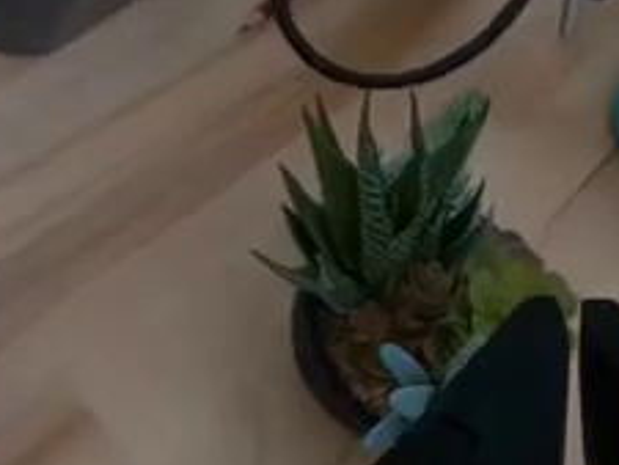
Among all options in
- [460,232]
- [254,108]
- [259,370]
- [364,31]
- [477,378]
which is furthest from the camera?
[364,31]

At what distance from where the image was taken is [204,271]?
380 mm

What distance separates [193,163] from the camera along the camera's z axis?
393mm

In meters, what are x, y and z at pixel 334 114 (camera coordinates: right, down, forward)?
(0.013, -0.056, 0.426)

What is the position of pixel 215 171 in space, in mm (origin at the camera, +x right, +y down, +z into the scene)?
(-38, -26, 395)

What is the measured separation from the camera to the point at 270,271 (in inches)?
15.22

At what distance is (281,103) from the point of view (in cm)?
41.8

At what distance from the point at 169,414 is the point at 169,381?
0.041 ft

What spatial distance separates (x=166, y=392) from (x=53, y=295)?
0.055 metres

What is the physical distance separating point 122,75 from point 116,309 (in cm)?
10.0

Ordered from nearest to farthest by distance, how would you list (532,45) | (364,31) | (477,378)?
(477,378) → (364,31) → (532,45)

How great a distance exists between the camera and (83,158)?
377 mm

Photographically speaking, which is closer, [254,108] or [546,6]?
[254,108]

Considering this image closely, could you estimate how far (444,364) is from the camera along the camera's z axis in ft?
0.978

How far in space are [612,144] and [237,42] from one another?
217 mm

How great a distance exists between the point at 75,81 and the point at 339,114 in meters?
0.115

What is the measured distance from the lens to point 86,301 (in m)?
0.360

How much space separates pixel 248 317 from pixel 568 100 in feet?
0.742

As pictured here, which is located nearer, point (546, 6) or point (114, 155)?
point (114, 155)

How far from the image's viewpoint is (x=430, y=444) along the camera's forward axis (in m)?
0.068

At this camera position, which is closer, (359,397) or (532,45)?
(359,397)

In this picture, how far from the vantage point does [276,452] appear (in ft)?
1.201

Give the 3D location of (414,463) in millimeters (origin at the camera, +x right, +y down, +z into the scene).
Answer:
(8, 17, 66)
